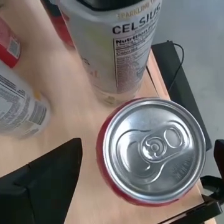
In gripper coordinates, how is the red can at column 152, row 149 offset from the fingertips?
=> 0.1 cm left, 0.0 cm down and 0.3 cm back
